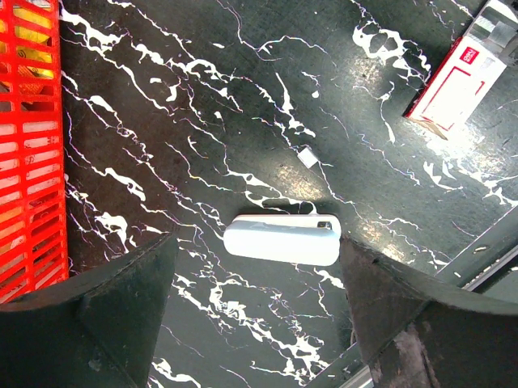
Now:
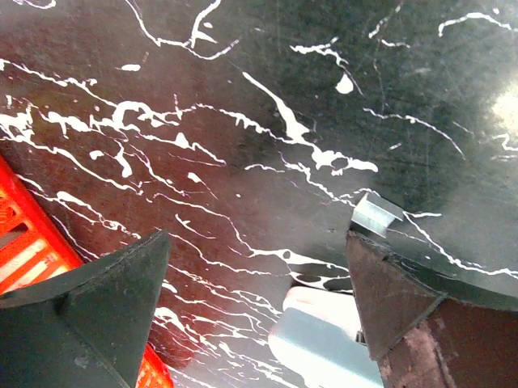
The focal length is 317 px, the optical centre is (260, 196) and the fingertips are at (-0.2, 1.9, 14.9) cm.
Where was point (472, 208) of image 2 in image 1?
[346, 165]
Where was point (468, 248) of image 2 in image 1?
[339, 188]
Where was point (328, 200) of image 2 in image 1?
[287, 147]
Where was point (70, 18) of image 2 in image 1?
[199, 9]
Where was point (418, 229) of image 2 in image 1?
[322, 172]
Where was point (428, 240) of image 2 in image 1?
[324, 179]
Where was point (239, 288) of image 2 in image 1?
[202, 201]
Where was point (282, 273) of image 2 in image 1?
[239, 191]
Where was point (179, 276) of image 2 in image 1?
[157, 186]
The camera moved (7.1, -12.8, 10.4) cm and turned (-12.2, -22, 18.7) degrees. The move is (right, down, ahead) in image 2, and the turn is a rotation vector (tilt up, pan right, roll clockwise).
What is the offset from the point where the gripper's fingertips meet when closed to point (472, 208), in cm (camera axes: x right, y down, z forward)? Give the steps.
Same point in image 1: (346, 165)
Lens distortion: small
With the camera's turn undone = (346, 165) rotated by (12.2, 22, -18.7) degrees = (476, 23)
Parallax in y = 23 - 208 = -185 px
Pixels from centre = 23 - 196 = -173 px
Depth = (focal length · move down - pixels from centre · move ahead) / parallax = (317 · (-12.8) - (-173) · 10.4) / (-185) = (-4057.6 - (-1799.2)) / (-185) = -2258.4 / (-185) = 12.2 cm
Right of the camera ≈ 8.3 cm
Down from the camera ≈ 0.4 cm
From the fingertips = (right, down, depth) - fingertips = (8.3, 0.4, 12.2) - (-0.2, 1.9, 14.9) = (8.5, -1.5, -2.7) cm
Between the fingers? no
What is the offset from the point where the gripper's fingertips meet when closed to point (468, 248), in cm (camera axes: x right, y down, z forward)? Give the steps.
Same point in image 1: (339, 188)
Lens distortion: small
With the camera's turn undone = (339, 188) rotated by (12.2, 22, -18.7) degrees = (473, 56)
Parallax in y = 56 - 248 = -192 px
Pixels from centre = 56 - 196 = -140 px
Depth = (focal length · move down - pixels from centre · move ahead) / parallax = (317 · (-12.8) - (-140) · 10.4) / (-192) = (-4057.6 - (-1456)) / (-192) = -2601.6 / (-192) = 13.5 cm
Right of the camera = (x - centre x) · depth / focal length = (468 - 260) · 13.5 / 317 = 8.9 cm
Down from the camera = (y - centre y) · depth / focal length = (248 - 196) · 13.5 / 317 = 2.2 cm
From the fingertips = (right, down, depth) - fingertips = (8.9, 2.2, 13.5) - (-0.2, 1.9, 14.9) = (9.1, 0.3, -1.4) cm
Between the fingers? no
